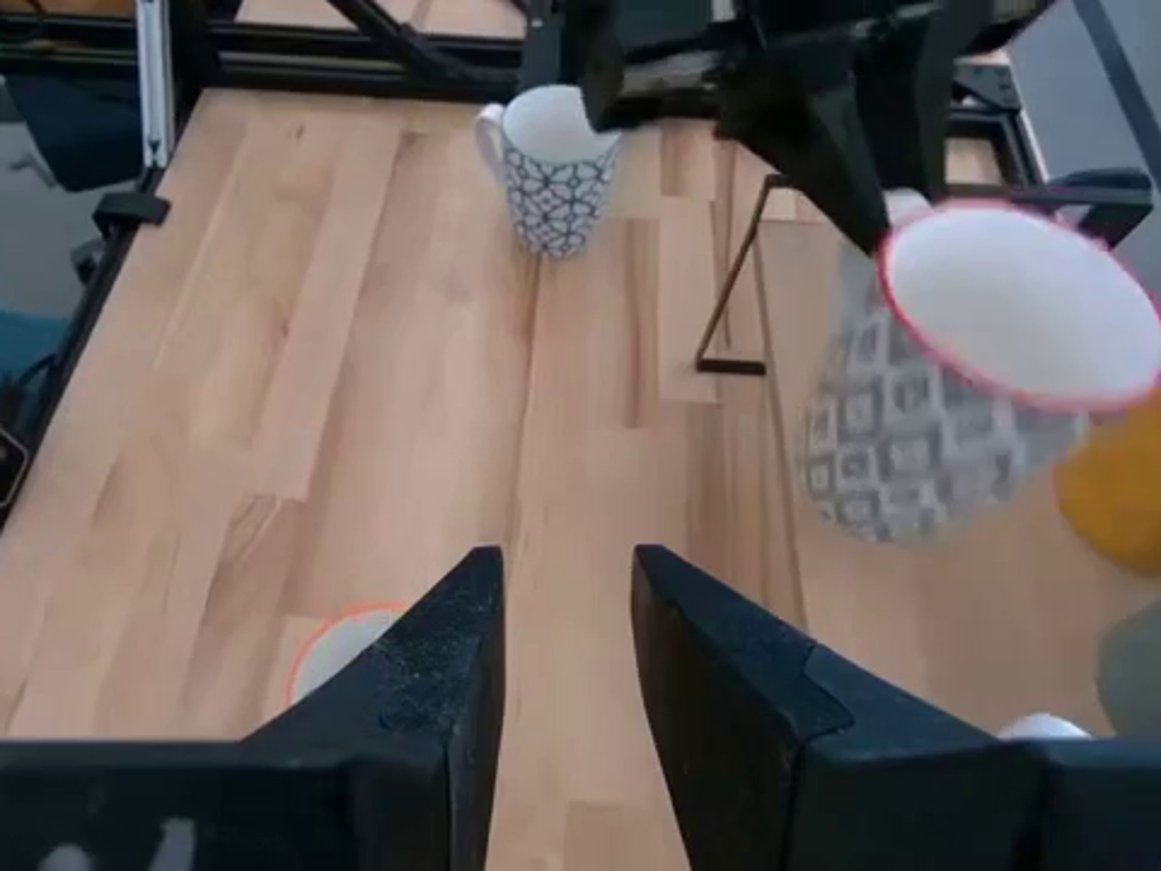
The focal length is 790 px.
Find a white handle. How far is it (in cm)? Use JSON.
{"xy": [489, 119], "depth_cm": 56.9}
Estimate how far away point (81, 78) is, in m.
0.763
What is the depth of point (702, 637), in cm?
7.8
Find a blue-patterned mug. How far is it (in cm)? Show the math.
Location: (547, 156)
Edge pixels: (527, 93), (589, 232)
Span in pixels = √((589 − 527)² + (232 − 93)²) = 152 px
Actual span ≈ 11.0 cm
Distance = focal length × actual span / span in pixels = 790 × 11.0 / 152 = 57.2 cm
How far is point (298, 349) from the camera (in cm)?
58.6
